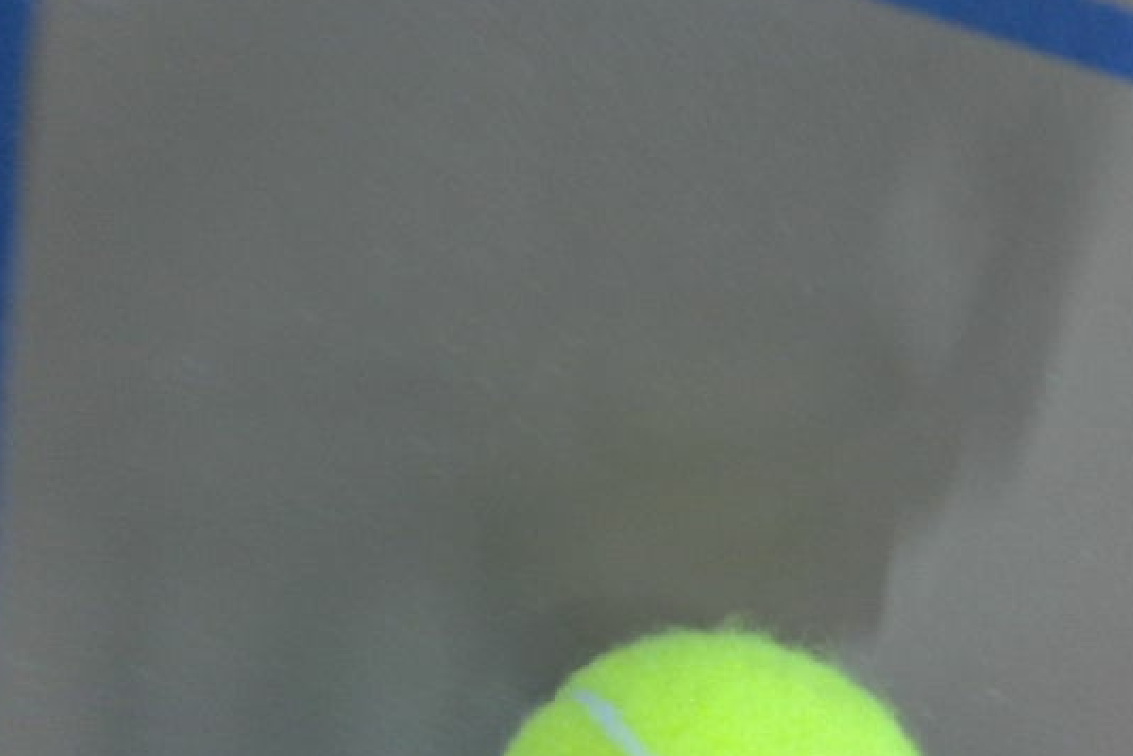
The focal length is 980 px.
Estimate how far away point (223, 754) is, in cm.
18.0
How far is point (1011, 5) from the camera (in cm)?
15.1
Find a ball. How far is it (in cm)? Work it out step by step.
Position in the image: (691, 729)
Endpoints: (519, 731), (903, 731)
Size in pixels = 903 - 519 = 384 px
Actual size ≈ 5.6 cm
Distance = focal length · actual size / size in pixels = 980 · 5.6 / 384 = 14.3 cm
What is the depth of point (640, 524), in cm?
17.2
